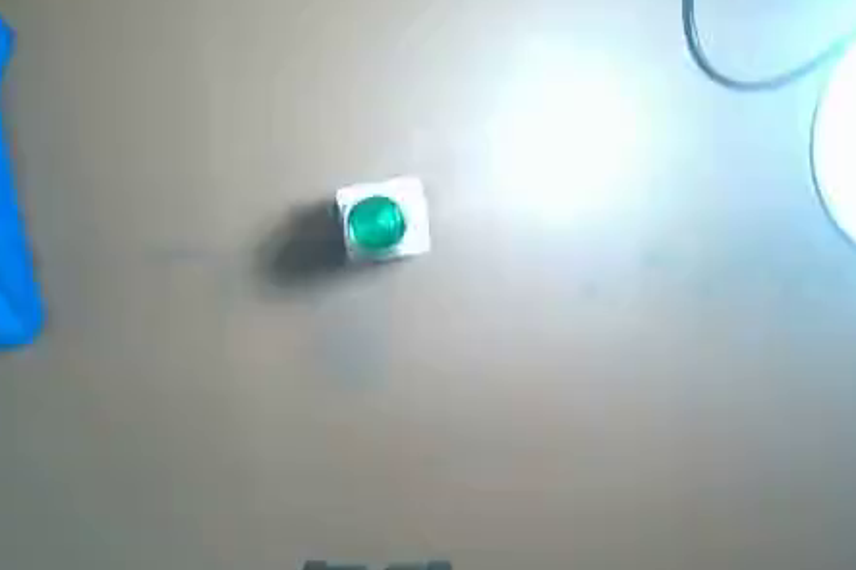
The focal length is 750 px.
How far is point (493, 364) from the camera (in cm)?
38.5
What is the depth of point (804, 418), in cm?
38.9
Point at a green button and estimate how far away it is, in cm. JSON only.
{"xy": [373, 223], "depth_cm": 29.4}
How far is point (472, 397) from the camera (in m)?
0.390
